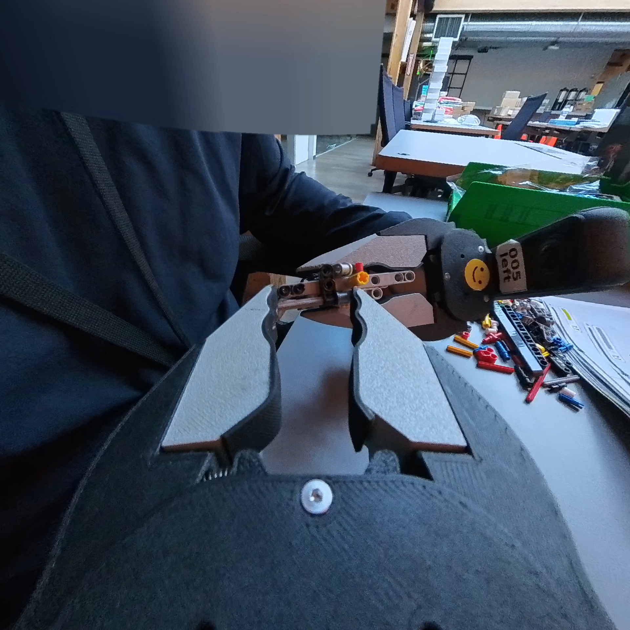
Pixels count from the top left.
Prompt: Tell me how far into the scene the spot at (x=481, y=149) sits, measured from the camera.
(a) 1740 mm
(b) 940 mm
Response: b

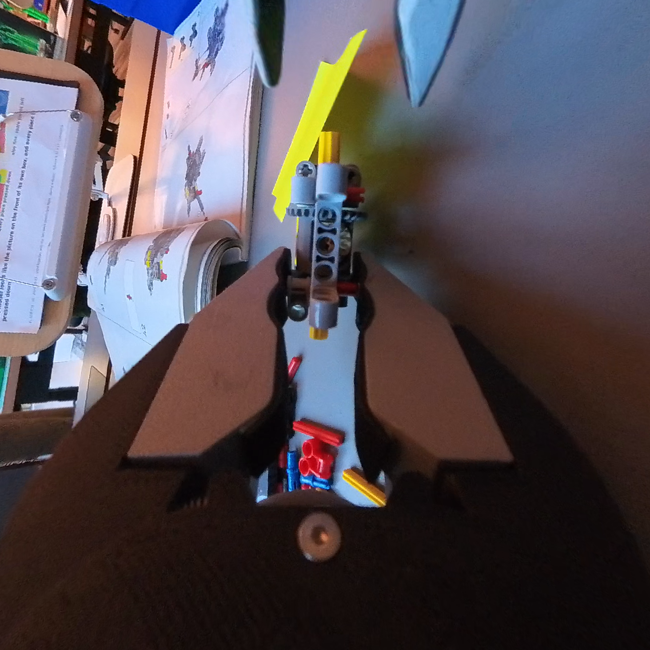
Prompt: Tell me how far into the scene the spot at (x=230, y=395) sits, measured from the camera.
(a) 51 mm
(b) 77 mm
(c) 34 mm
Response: b

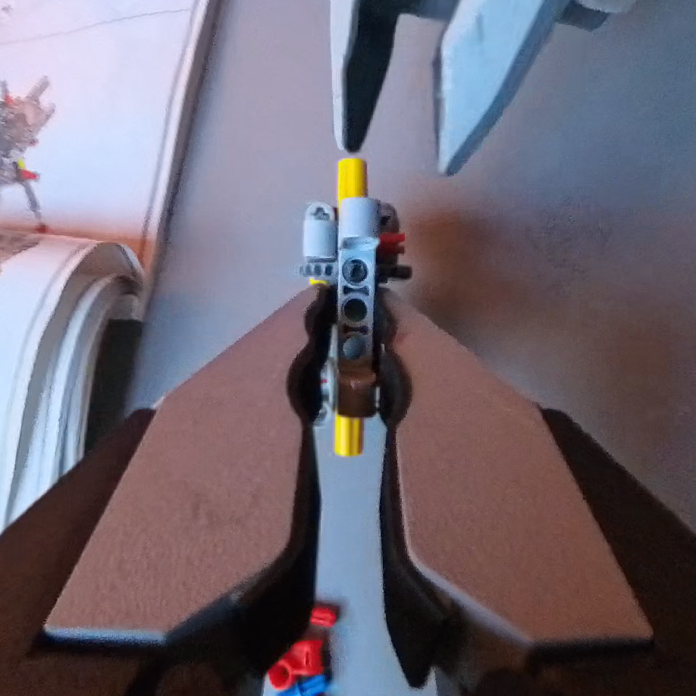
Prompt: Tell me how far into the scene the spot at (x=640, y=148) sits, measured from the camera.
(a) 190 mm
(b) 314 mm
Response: a

